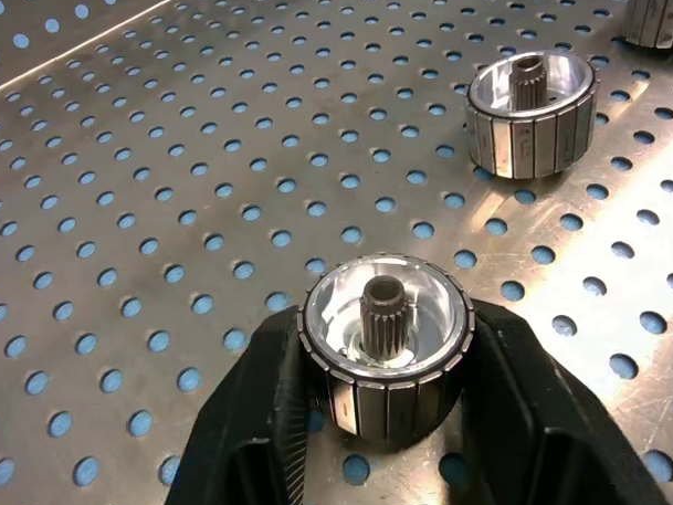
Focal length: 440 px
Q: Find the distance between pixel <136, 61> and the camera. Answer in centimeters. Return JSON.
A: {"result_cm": 21.3}
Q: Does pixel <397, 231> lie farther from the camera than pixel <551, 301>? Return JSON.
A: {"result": true}
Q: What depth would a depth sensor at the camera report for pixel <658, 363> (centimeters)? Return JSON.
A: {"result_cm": 10.5}
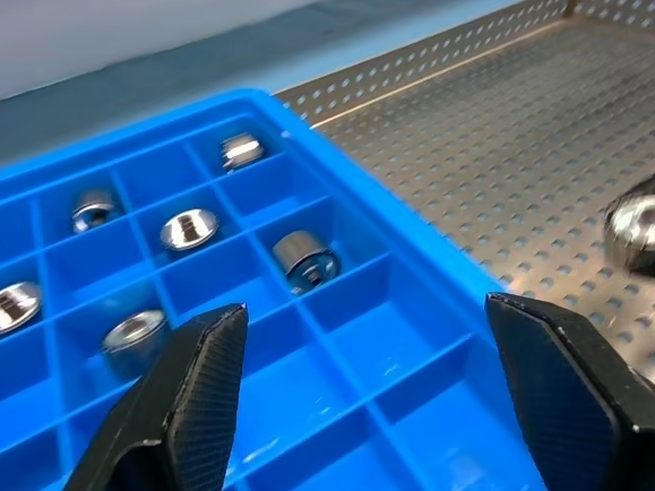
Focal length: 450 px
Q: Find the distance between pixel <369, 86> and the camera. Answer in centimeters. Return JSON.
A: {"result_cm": 41.0}
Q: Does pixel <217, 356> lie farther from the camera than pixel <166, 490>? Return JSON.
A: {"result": true}
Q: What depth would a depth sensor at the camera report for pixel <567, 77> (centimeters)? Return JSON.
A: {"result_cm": 40.9}
